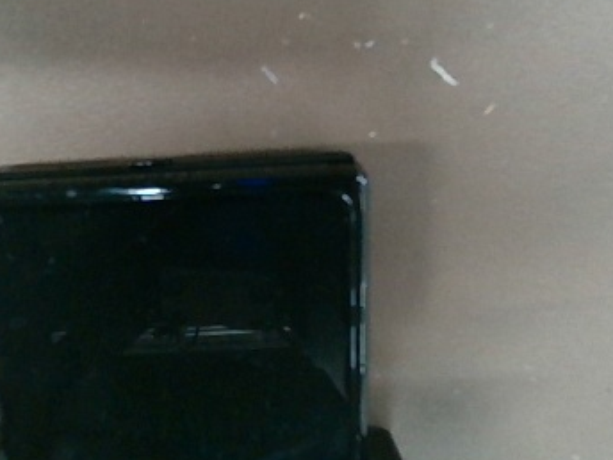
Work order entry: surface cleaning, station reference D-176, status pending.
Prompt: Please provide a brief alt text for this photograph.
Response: Glossy object on a flecked surface

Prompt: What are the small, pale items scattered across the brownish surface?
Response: Bits of debris

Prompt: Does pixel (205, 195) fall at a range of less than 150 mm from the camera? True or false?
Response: True.

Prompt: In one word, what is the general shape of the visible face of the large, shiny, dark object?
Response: Rectangular

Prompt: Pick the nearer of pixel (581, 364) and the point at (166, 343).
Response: point at (166, 343)

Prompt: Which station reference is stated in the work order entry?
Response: The station reference stated is D-176.

